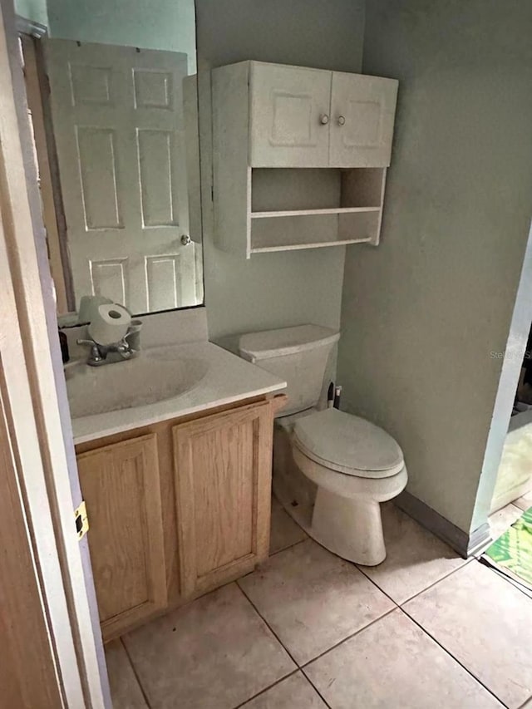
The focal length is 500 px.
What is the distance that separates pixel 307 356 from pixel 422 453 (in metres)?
0.64

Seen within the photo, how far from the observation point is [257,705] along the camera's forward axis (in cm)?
145

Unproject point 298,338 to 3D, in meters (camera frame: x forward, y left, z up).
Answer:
(2.10, -0.14, 0.07)

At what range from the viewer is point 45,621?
2.66 ft

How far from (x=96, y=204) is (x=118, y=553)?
110 centimetres

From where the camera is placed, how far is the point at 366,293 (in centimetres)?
226

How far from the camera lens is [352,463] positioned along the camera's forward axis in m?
1.83

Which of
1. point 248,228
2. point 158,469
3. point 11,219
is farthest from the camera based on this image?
point 248,228

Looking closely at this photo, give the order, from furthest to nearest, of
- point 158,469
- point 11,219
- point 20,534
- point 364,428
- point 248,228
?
point 364,428
point 248,228
point 158,469
point 20,534
point 11,219

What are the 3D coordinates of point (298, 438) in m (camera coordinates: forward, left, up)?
(1.98, -0.13, -0.33)

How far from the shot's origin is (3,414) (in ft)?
2.19

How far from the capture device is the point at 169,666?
5.10ft

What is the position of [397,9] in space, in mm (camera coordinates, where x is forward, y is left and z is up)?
(1858, -489, 1279)

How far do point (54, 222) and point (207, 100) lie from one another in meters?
0.67

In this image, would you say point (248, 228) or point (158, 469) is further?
point (248, 228)

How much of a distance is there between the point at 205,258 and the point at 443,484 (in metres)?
1.32

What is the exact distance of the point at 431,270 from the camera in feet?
6.33

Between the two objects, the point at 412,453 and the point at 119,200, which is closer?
the point at 119,200

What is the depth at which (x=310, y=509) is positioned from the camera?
221cm

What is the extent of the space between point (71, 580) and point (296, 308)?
5.26ft

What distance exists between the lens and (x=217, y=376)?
64.4 inches

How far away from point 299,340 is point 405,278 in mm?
501

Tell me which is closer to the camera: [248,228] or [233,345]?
[248,228]
